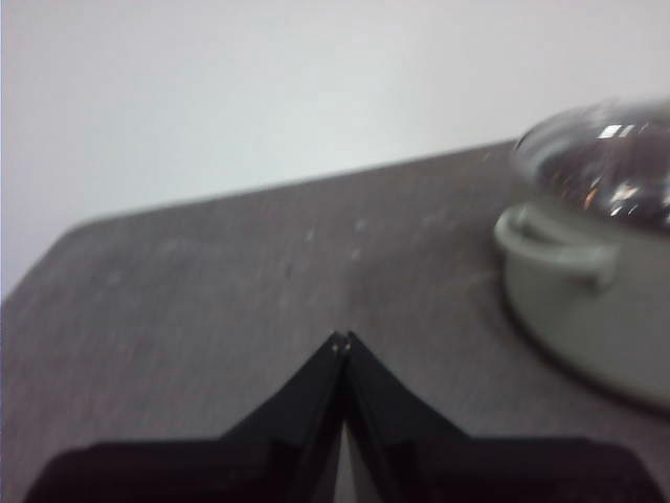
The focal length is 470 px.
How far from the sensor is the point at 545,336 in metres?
0.334

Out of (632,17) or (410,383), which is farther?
(632,17)

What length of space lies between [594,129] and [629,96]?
49.7 cm

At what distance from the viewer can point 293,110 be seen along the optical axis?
0.723m

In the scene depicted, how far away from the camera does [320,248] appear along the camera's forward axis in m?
0.567

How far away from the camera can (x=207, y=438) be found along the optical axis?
34.6cm

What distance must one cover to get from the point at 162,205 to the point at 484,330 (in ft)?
1.875

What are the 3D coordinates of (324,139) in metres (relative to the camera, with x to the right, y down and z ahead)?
(-0.030, -0.178, 0.752)

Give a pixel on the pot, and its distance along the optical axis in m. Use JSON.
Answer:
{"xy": [586, 315], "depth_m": 0.285}

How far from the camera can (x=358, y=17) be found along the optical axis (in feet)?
2.204

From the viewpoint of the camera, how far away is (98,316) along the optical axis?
51.4 cm

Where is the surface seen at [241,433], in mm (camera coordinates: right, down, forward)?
(-17, 31, 81)

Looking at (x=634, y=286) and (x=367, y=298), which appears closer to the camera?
(x=634, y=286)

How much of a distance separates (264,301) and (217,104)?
0.361 metres

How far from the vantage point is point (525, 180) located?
318 mm

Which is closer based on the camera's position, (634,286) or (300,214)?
(634,286)

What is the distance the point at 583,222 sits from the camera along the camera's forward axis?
10.53 inches

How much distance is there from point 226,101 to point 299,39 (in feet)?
0.455
